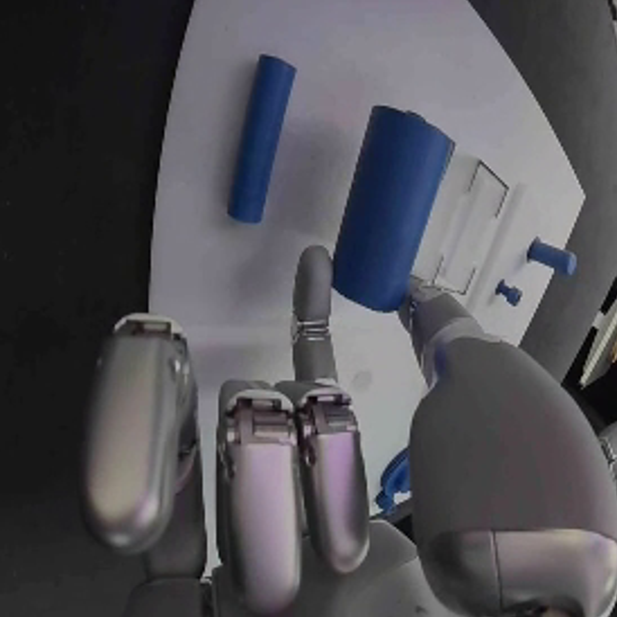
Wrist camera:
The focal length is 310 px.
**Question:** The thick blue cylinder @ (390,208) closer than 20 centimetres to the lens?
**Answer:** Yes

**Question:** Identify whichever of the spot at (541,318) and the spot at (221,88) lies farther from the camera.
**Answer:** The spot at (541,318)

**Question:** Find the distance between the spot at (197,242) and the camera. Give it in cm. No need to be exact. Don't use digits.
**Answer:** Thirteen centimetres

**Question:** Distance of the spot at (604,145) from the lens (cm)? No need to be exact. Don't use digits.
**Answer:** Twenty-three centimetres

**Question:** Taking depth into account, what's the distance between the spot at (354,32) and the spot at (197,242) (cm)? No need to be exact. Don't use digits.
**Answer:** Ten centimetres

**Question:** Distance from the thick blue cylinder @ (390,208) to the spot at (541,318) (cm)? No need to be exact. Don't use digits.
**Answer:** Thirty-six centimetres

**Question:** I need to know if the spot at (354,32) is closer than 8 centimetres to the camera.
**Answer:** No

